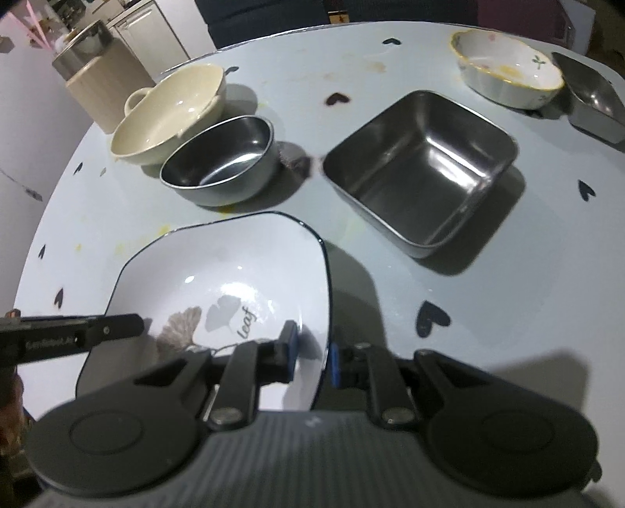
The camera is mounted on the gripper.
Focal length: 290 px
Prompt: Quick one: the point at <246, 353> or the round steel bowl at <219, 156>, which is farther out from the camera?
Response: round steel bowl at <219, 156>

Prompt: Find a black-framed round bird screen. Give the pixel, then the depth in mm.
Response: Not visible

Prompt: Locate a square steel container with one point.
Response: <422, 164>

Prompt: the depth at the point at <460, 57>? Report lengths in mm.
Response: 223

Prompt: What's the 3D distance the point at <475, 381> to the beige canister at <102, 82>? Report lengths in mm.
Response: 584

Prompt: Would you say the point at <85, 137> sits under 900mm away from the camera?
Response: Yes

